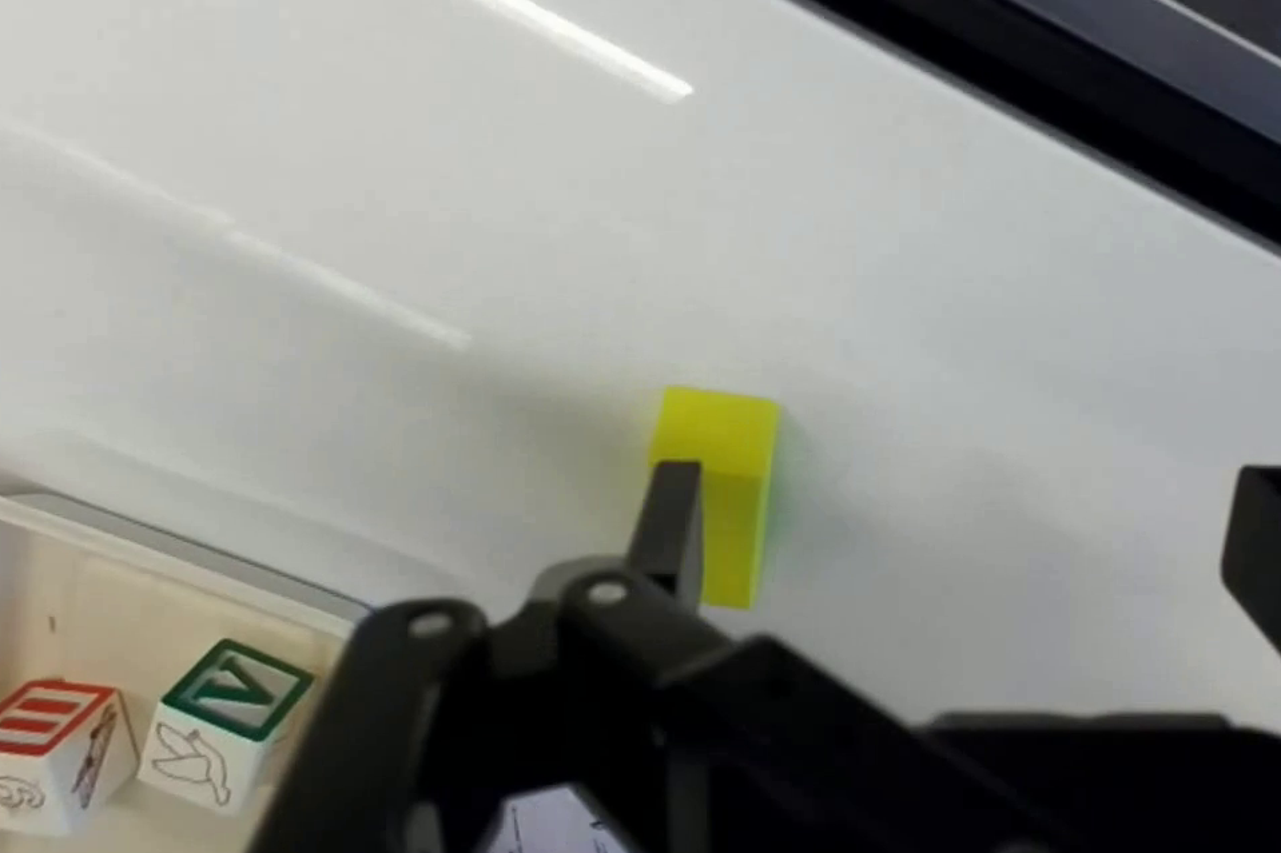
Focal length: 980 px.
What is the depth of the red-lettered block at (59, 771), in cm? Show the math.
True size ~ 4.2 cm
Edge pixels: (4, 701), (92, 812)
Size in pixels = sqrt((92 - 4)**2 + (812 - 701)**2) = 142 px
Depth = focal length * true size / size in pixels = 980 * 4.2 / 142 = 29.0 cm
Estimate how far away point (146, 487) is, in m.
0.277
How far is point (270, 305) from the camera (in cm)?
25.3
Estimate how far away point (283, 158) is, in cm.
23.8
